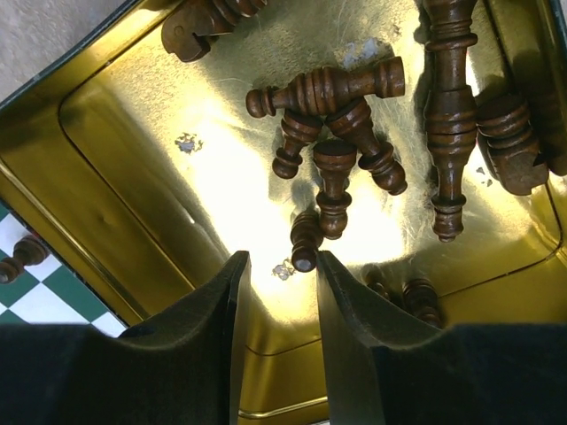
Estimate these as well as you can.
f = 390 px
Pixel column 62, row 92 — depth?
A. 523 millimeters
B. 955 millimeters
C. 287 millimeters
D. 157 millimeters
D.
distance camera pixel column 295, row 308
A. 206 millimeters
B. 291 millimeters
A.
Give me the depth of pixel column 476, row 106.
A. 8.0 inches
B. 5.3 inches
B.
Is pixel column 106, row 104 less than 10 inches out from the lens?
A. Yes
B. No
A.
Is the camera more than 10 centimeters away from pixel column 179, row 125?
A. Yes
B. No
A.
